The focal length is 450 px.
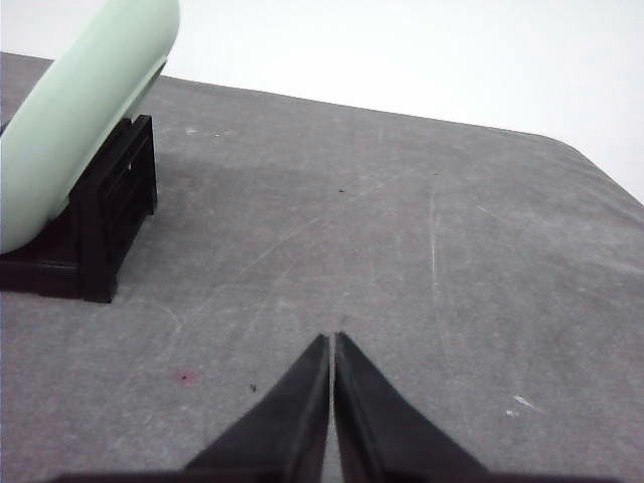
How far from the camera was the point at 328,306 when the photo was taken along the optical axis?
0.310m

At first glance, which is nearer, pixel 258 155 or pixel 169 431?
pixel 169 431

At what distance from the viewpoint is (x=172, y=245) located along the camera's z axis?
338mm

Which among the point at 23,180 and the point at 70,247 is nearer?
the point at 23,180

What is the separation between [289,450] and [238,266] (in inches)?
10.53

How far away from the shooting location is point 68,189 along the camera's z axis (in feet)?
0.752

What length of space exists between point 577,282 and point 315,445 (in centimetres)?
36.8

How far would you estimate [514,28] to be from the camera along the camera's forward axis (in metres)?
0.628

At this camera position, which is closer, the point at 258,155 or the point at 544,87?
the point at 258,155

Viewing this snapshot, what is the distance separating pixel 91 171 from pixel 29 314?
0.305 ft

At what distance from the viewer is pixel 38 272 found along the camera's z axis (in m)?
0.267

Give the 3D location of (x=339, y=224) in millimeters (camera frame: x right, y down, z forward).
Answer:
(8, -14, 402)

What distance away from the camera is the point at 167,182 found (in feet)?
1.351

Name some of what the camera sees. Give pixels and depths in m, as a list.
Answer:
- pale green plate (81, 111): 0.200 m

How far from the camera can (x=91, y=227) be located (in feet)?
0.825

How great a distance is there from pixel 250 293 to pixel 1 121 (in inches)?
13.96

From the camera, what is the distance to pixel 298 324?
0.292 m

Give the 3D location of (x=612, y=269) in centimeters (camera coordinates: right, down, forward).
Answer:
(25.4, 2.6, 41.4)
